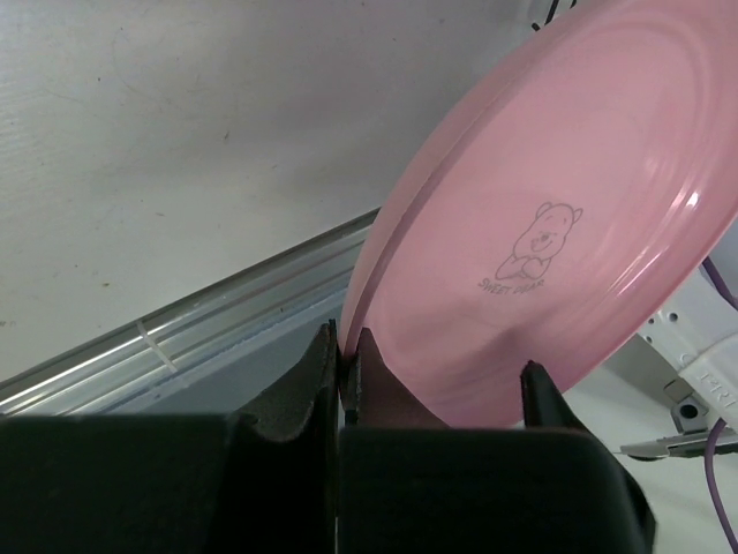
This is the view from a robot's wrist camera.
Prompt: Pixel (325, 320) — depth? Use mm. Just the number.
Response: 444

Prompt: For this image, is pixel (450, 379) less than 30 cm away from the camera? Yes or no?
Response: yes

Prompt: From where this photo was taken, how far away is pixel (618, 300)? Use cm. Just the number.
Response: 22.0

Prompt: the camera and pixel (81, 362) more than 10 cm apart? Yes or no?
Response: yes

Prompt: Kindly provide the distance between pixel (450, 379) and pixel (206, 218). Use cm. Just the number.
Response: 17.6

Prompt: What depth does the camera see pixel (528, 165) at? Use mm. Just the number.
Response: 134

